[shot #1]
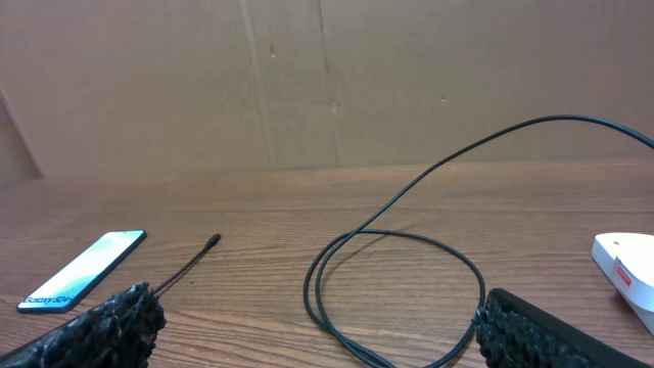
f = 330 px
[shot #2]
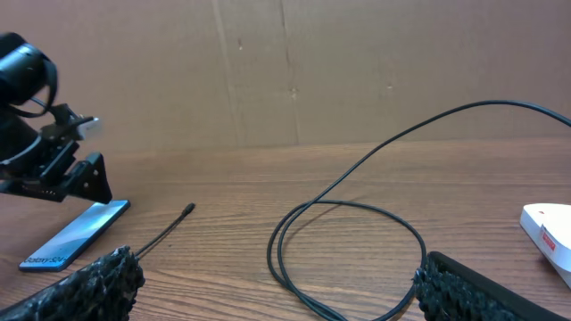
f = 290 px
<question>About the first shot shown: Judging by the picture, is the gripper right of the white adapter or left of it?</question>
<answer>Left</answer>
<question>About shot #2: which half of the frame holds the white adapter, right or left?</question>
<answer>Right</answer>
